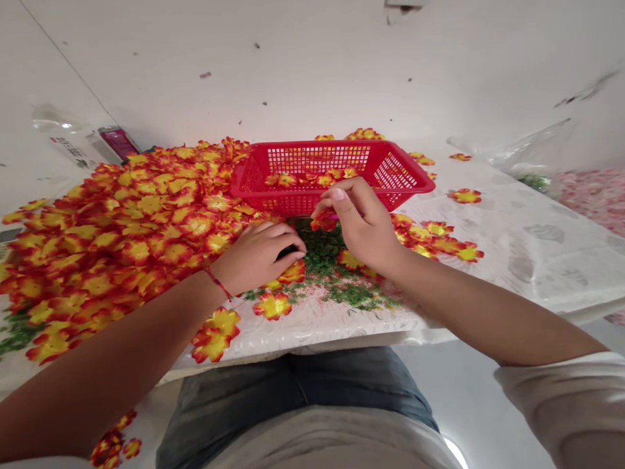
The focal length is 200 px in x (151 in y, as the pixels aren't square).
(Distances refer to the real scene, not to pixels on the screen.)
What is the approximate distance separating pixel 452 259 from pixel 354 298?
197 mm

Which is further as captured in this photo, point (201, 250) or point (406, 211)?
point (406, 211)

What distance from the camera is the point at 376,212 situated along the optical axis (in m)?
0.234

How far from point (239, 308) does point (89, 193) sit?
431 mm

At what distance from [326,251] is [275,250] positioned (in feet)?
0.323

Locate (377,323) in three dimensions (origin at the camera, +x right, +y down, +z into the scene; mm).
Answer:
(84, 157, 284)

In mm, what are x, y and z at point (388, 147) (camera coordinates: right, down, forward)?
(166, -259, 470)

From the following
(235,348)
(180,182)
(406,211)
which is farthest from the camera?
(406,211)

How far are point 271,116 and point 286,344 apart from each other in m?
0.724

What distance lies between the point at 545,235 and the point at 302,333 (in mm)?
510

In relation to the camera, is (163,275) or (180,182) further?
(180,182)

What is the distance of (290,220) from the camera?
1.327 feet

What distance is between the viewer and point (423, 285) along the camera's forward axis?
0.816 feet

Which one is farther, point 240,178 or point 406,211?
point 406,211

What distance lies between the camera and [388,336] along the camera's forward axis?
44.6 cm

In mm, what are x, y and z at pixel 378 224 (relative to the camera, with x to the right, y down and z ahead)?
(71, -15, 234)

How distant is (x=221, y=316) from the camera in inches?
10.56

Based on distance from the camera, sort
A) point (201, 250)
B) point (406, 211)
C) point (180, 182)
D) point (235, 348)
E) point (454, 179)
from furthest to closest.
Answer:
point (454, 179), point (406, 211), point (180, 182), point (201, 250), point (235, 348)

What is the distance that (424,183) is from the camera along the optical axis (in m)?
0.360

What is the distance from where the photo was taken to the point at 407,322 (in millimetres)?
292

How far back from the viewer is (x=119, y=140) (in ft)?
1.603

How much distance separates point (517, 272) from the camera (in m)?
0.362

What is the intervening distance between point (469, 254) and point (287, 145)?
0.468 metres
